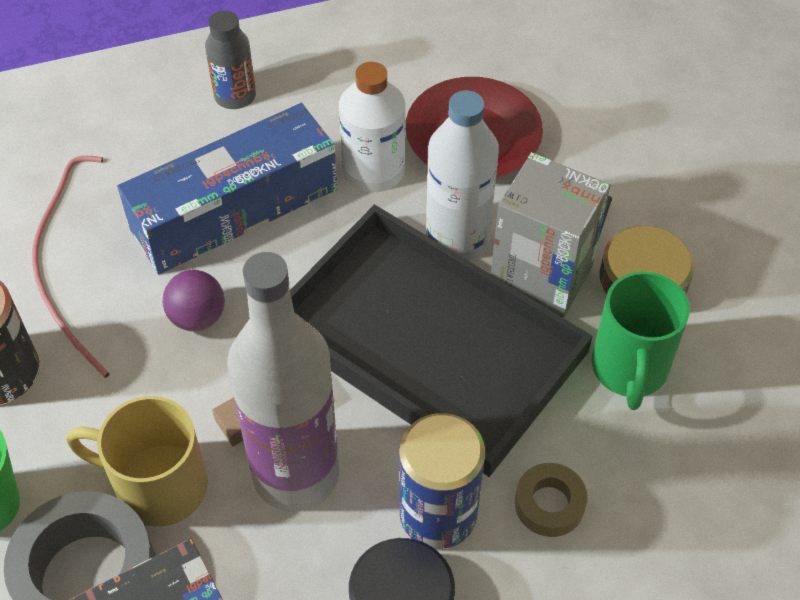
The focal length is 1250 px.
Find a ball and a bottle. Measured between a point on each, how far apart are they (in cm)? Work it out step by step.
Ball: at (193, 300), depth ≈ 112.2 cm
Bottle: at (462, 178), depth ≈ 110.6 cm
Difference in the image plane ≈ 26.3 cm
Depth difference = 112.2 − 110.6 = 1.6 cm
Straight-line distance = √(difference in the image plane² + depth difference²) = √(26.3² + 1.6²) = 26.3 cm
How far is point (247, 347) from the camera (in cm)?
89.4
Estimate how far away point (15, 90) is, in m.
1.33
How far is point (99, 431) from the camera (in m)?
1.01
